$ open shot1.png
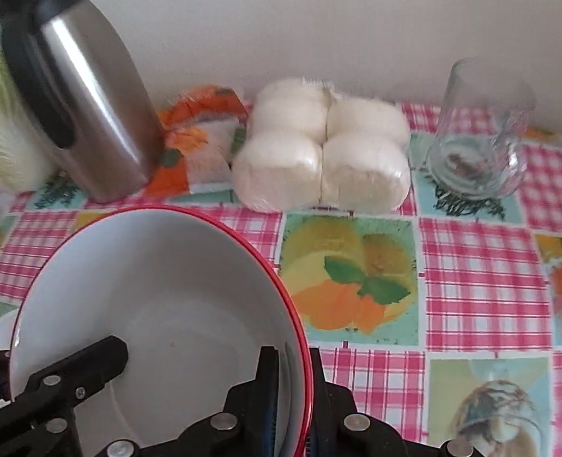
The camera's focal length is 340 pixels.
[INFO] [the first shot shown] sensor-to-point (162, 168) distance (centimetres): 30.5
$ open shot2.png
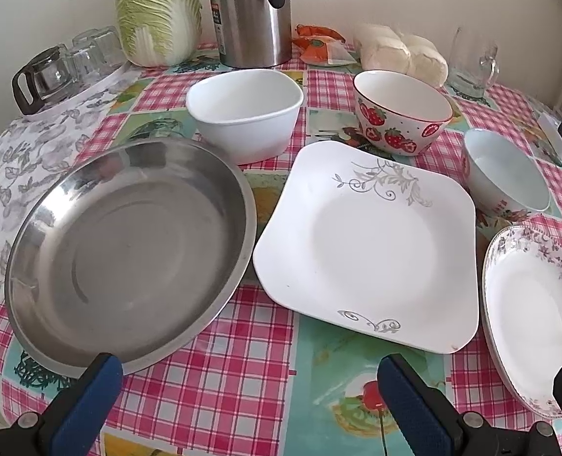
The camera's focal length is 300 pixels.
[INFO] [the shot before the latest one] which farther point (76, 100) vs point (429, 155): point (429, 155)
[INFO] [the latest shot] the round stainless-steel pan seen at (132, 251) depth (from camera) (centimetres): 23.5
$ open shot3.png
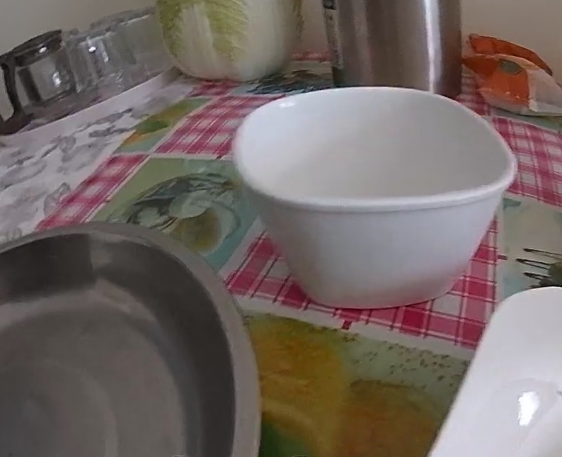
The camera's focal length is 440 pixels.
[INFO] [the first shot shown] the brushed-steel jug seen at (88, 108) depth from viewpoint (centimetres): 25.5
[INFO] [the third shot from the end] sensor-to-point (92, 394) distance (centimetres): 10.6
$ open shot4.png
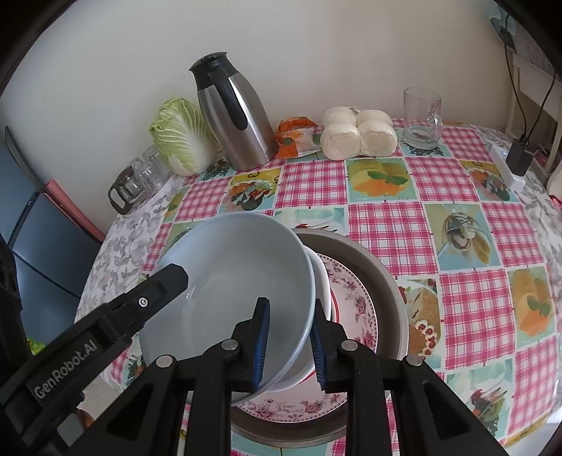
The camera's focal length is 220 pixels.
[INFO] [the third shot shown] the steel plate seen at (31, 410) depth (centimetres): 15.1
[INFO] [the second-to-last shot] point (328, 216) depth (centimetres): 13.6
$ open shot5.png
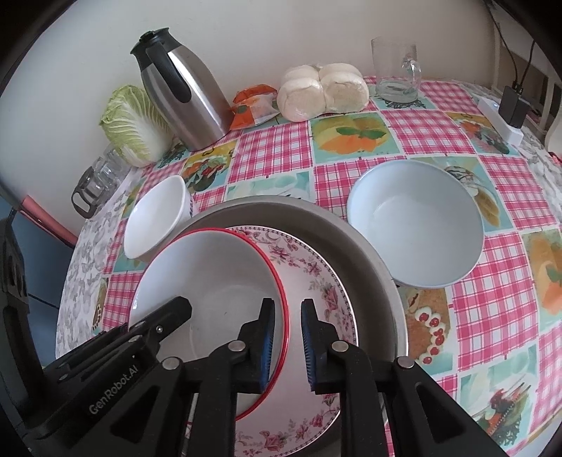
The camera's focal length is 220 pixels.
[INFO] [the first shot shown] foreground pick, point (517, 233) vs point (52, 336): point (52, 336)
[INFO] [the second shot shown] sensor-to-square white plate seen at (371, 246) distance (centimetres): 23.2
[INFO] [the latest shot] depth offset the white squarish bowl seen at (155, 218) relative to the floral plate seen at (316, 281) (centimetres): 12.5
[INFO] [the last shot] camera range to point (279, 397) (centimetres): 12.5
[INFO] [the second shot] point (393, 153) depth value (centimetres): 31.2
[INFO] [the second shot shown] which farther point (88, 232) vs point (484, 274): point (88, 232)
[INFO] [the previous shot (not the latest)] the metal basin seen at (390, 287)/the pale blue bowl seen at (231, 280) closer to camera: pale blue bowl
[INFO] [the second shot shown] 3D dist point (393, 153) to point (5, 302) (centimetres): 40.4
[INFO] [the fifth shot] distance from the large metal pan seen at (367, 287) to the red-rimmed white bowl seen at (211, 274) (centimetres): 10.8
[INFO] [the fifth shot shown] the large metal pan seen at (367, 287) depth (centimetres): 12.1
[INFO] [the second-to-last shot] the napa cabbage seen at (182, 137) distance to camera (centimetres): 40.4
